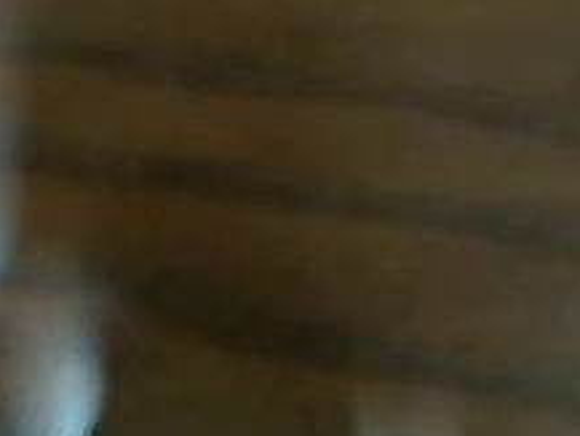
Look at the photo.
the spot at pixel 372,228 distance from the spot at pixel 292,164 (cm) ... 1.1
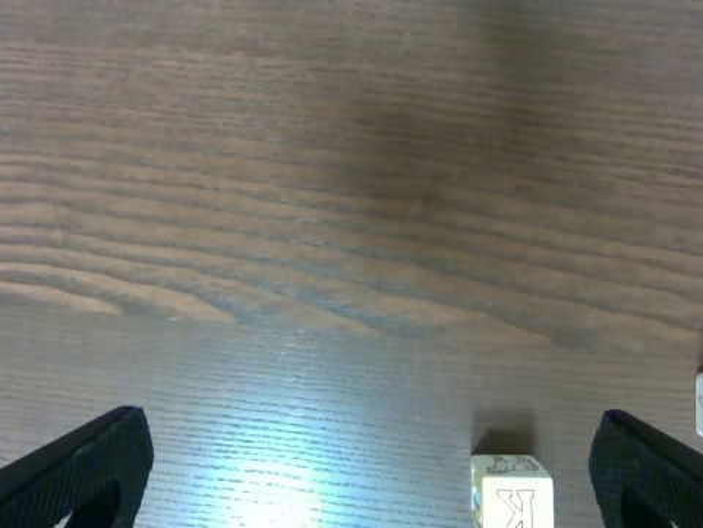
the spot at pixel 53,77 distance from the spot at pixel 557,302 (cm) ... 29.1
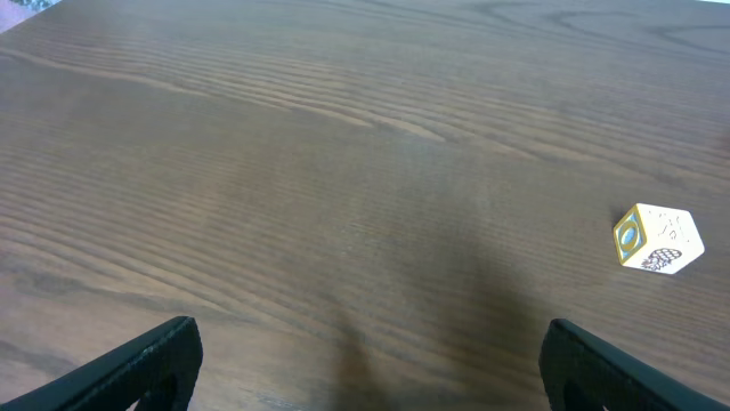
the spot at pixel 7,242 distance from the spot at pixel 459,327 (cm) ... 30.0
